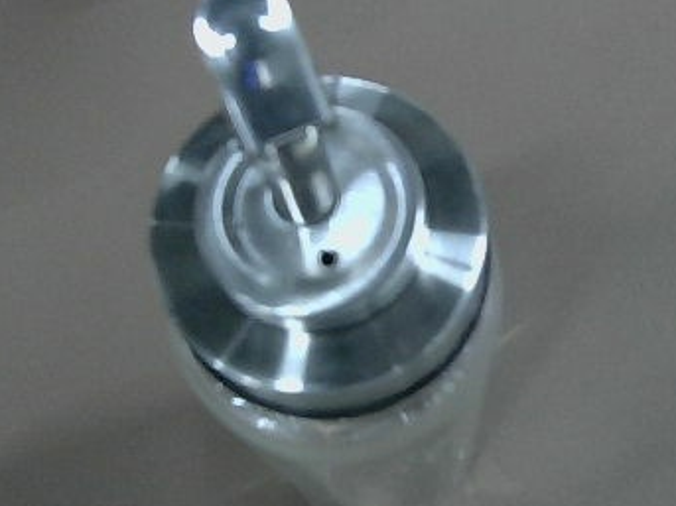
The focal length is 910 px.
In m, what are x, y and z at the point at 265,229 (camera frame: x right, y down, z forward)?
(-0.010, -0.003, 0.129)

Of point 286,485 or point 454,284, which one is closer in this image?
point 454,284

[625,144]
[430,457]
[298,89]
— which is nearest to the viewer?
[298,89]

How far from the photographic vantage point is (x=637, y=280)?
30.0 centimetres

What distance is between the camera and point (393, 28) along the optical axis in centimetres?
35.0

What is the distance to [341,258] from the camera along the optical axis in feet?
0.42

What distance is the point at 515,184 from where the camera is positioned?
319 mm

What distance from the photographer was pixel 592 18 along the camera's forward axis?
342 mm

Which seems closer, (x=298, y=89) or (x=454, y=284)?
(x=298, y=89)

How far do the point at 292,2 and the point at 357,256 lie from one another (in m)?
0.25

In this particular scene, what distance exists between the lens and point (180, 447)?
0.30 m

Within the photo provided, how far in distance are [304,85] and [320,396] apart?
4.7 centimetres

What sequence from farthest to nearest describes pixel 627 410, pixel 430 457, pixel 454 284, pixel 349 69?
pixel 349 69 > pixel 627 410 > pixel 430 457 > pixel 454 284

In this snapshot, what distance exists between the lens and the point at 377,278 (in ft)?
0.42

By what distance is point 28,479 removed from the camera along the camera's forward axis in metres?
0.30

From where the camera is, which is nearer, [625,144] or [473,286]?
[473,286]

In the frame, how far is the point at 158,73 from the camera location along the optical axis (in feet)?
1.16

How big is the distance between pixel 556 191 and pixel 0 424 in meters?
0.20

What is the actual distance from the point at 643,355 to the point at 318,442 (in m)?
0.18

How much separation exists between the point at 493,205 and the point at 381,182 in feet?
0.63

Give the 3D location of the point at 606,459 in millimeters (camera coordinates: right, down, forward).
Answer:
(84, 65, 278)

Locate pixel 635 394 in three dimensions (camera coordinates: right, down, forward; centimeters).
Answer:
(9.6, 4.6, 28.5)

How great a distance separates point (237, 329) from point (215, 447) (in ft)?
0.57
